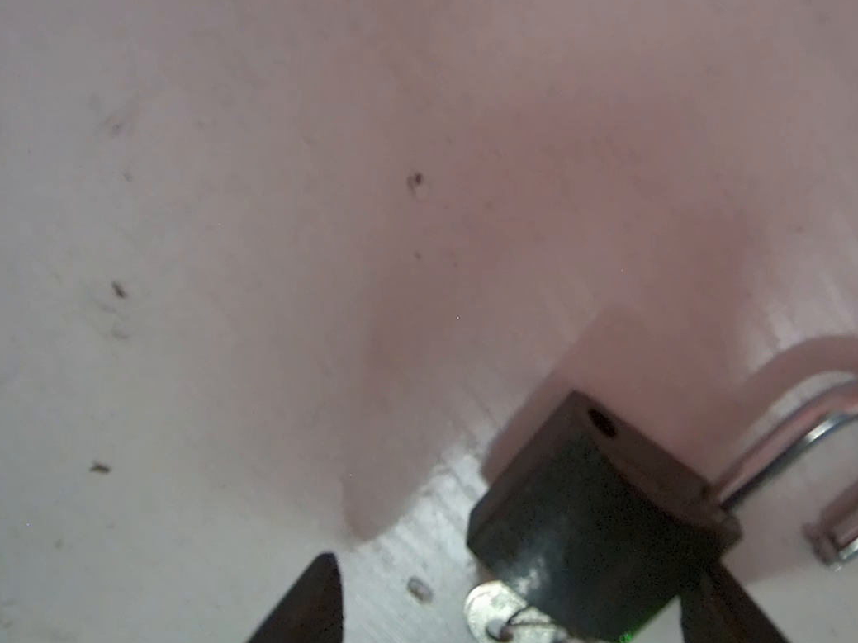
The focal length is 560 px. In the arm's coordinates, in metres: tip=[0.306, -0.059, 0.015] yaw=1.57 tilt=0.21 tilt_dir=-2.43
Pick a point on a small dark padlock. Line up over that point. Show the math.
Small dark padlock: at (598, 527)
Where the gripper would land: (500, 563)
Error right in the image ≈ 0.016 m
Error up in the image ≈ 0.021 m
Image right, in the arm's axes = (cos(yaw), sin(yaw)) = (cos(1.57), sin(1.57)) = (0.001, 1.000)
Image up, in the arm's axes = (-sin(yaw), cos(yaw)) = (-1.000, 0.001)
Move = error right · image right + error up · image up = 0.016 · (0.001, 1.000) + 0.021 · (-1.000, 0.001) = (-0.021, 0.016) m
New position = tip + move = (0.306, -0.059) + (-0.021, 0.016) = (0.285, -0.043) m
Length of the move = √((-0.021)² + 0.016²) = 0.026 m
Lined up to begin with (within 0.02 m)? 0.026 ≥ 0.02, so no
